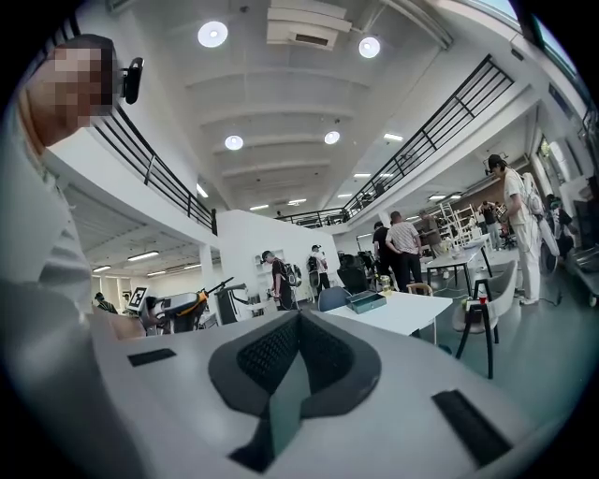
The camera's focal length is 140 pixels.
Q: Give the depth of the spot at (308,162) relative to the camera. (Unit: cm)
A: approximately 673.6 cm
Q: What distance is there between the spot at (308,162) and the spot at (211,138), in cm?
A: approximately 456.4 cm
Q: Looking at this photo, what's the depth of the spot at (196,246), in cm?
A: approximately 394.5 cm
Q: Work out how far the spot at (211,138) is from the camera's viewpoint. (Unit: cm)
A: approximately 410.7 cm
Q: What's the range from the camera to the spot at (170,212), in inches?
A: approximately 84.6 in
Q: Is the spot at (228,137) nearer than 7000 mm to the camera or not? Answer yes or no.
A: yes
